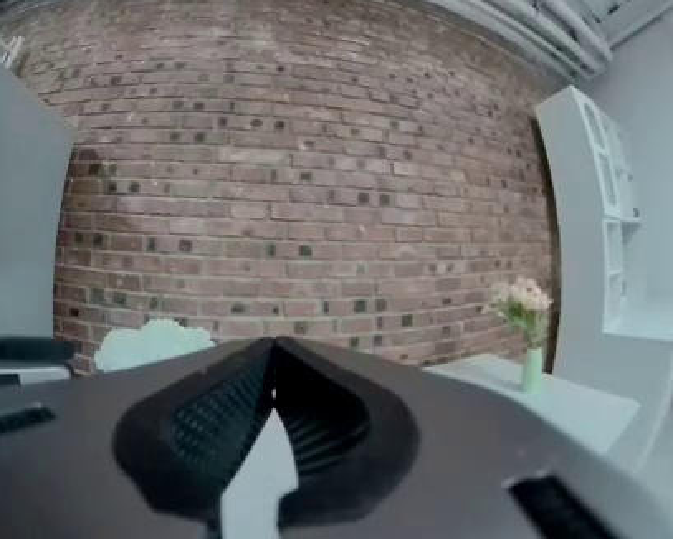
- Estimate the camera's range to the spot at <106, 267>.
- approx. 0.562 m
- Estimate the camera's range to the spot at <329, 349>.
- approx. 0.111 m
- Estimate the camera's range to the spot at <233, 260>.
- approx. 0.694 m
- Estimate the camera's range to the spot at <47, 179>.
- approx. 0.358 m
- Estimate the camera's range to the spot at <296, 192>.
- approx. 0.741 m
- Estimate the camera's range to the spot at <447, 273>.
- approx. 0.944 m
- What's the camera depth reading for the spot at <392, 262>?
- approx. 0.864 m
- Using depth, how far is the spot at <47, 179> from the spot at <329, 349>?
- approx. 0.832 m
